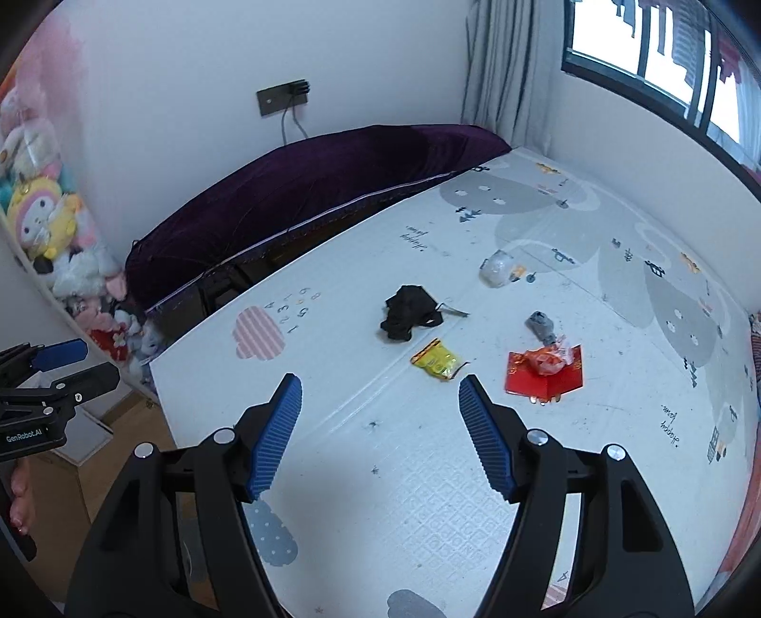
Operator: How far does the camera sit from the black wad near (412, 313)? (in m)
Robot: about 0.515 meters
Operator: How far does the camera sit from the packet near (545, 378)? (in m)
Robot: about 0.469 meters
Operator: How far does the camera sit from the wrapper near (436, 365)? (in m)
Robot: about 0.483 meters
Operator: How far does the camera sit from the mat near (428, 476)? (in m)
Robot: about 0.388 meters
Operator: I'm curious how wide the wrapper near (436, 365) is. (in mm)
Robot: about 54 millimeters
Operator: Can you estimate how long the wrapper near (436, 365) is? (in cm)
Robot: about 7.6 centimeters
